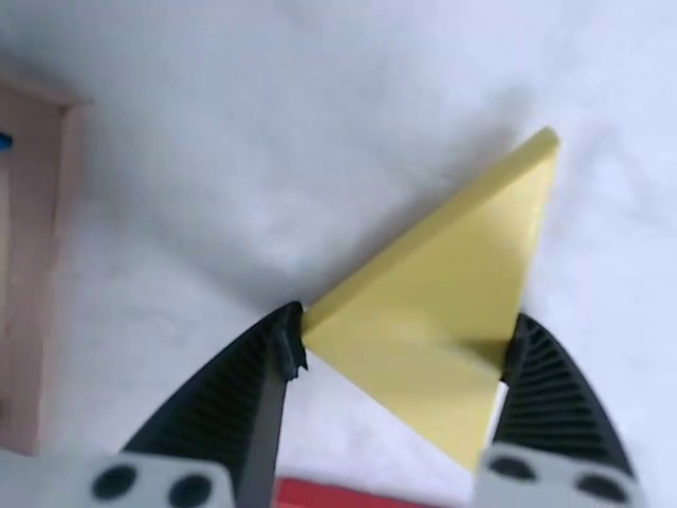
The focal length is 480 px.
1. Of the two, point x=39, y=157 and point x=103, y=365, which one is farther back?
point x=103, y=365
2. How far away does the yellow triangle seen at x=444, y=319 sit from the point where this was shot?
approximately 11.6 centimeters
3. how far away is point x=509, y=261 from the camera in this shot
approximately 10.6 centimeters
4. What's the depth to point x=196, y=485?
approximately 7.3 centimeters
